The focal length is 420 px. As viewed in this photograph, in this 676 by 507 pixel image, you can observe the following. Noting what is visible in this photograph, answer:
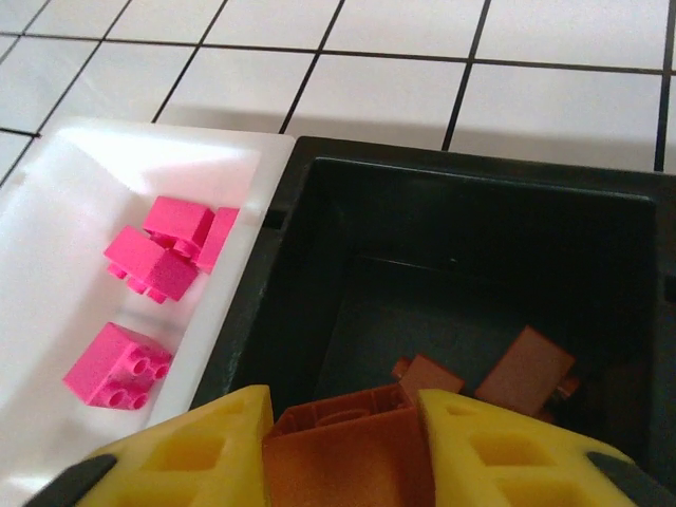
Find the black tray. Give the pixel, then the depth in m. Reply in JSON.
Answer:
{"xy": [465, 211], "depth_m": 0.143}

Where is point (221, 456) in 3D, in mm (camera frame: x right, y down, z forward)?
(-18, 30, 63)

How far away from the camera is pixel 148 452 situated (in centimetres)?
6.6

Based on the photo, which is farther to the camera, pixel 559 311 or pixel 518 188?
pixel 559 311

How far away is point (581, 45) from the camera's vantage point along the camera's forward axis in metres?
0.234

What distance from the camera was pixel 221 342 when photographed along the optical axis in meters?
0.122

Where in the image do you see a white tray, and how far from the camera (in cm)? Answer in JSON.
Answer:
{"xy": [63, 201], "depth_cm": 18.6}

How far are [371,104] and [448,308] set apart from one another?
0.135 m

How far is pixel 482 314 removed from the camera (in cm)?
18.3

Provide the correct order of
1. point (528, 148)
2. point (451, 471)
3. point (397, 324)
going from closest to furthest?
1. point (451, 471)
2. point (397, 324)
3. point (528, 148)

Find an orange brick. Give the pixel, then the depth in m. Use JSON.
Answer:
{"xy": [349, 459], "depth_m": 0.082}

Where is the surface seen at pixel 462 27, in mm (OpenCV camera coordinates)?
(78, -145, 260)

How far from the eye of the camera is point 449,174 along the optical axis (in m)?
0.129

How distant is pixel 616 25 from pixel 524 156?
4.05 inches

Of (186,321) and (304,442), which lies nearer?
(304,442)

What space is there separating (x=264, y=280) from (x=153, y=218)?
110mm

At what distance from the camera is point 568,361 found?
140mm

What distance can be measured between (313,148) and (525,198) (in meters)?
0.071

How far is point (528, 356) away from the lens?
0.470 ft

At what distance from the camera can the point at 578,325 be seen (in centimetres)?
15.8
